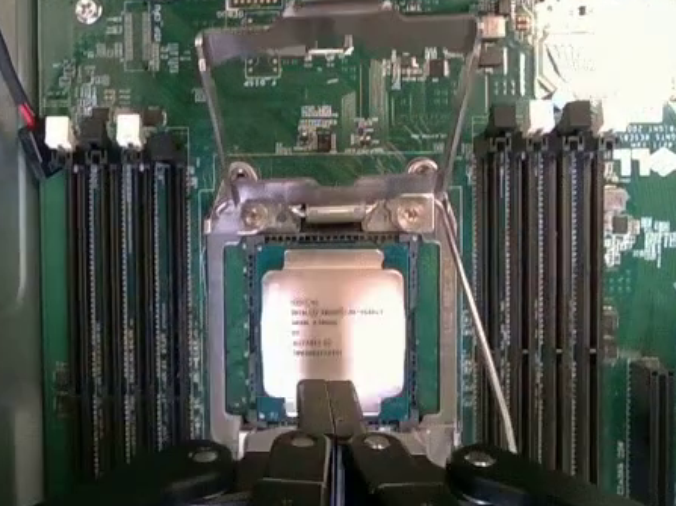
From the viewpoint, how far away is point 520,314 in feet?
0.61

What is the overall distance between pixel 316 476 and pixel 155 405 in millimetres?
101

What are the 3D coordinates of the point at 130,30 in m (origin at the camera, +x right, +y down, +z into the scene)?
(-0.064, -0.069, 0.177)

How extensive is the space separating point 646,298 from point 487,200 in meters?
0.06

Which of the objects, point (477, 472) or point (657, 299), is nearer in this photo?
point (477, 472)

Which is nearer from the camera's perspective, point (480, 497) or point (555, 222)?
point (480, 497)

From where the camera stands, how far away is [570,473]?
189 millimetres

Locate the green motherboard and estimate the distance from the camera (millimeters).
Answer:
(660, 320), 192 millimeters

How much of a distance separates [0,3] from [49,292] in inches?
3.39

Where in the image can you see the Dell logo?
[667, 168]

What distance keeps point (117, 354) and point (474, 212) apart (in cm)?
11.8

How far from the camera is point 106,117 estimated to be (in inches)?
6.98

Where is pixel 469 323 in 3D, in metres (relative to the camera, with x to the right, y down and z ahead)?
(0.039, 0.021, 0.185)

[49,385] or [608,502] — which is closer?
[608,502]

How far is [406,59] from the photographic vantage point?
18.2cm

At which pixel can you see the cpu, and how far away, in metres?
[330,320], 0.177 metres

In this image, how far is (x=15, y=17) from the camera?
0.17 meters

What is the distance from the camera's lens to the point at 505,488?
99 mm

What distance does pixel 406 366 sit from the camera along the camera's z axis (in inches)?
7.11

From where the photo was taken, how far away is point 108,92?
0.582ft
